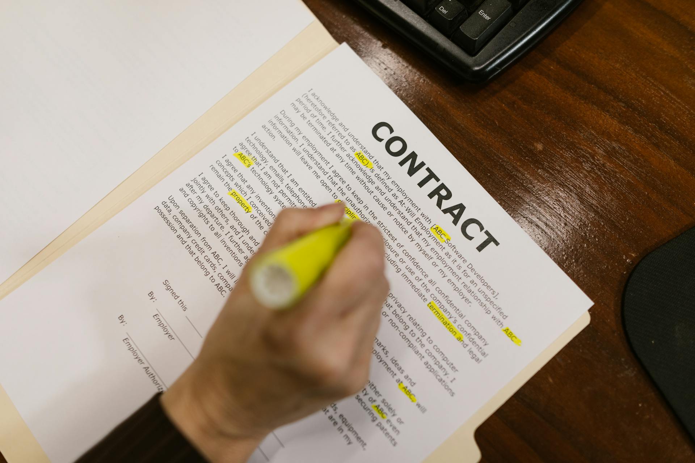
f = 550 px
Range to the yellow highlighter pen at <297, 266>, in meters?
0.26 meters
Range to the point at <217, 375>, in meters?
0.33 meters
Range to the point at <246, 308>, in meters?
0.31 meters
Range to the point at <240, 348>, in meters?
0.31 meters
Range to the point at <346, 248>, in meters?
0.30 meters
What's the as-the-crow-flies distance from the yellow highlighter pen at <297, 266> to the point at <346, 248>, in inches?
2 inches
